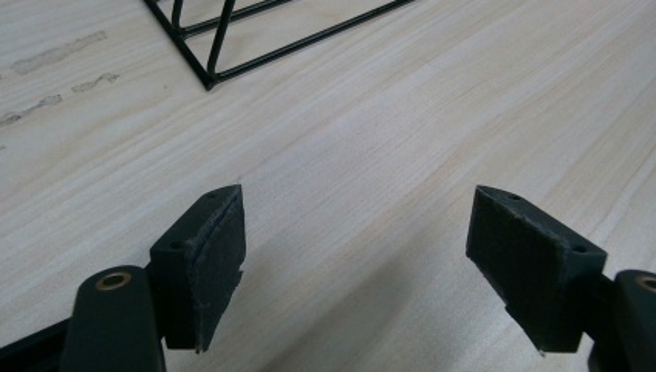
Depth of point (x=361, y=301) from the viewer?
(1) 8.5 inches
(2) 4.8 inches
(2) 4.8 inches
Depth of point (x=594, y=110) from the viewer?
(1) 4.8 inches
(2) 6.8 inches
(2) 6.8 inches
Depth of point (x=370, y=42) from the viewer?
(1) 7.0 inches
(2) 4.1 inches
(1) 7.0 inches
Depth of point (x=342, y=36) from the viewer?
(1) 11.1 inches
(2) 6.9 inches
(2) 6.9 inches
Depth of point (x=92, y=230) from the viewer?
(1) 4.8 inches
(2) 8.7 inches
(1) 4.8 inches
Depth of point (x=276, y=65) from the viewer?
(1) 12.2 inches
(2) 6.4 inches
(2) 6.4 inches
